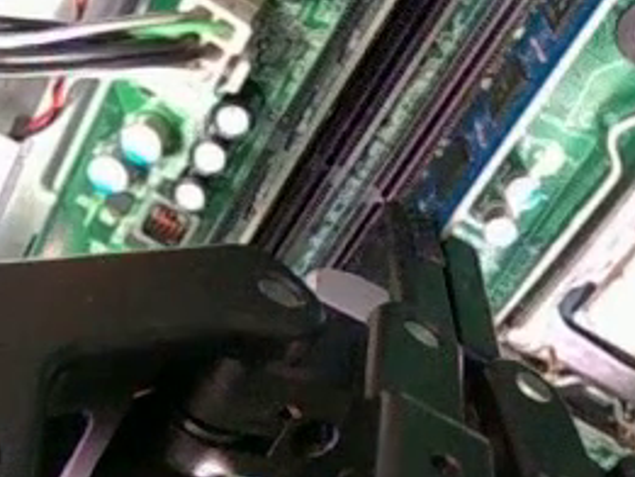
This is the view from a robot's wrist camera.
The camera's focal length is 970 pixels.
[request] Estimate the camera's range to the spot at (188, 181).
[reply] 18.6 centimeters
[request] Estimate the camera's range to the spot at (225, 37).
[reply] 16.1 centimeters
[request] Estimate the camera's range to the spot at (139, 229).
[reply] 19.7 centimeters
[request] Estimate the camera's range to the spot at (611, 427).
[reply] 21.1 centimeters
